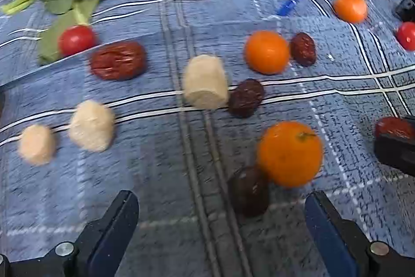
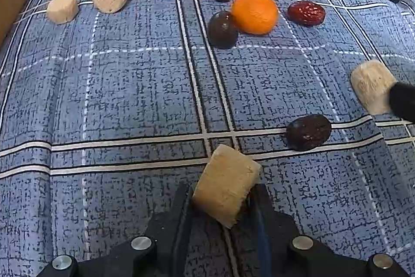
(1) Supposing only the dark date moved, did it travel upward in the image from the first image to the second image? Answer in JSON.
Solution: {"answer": "yes"}
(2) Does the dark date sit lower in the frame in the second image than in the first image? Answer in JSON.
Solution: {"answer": "no"}
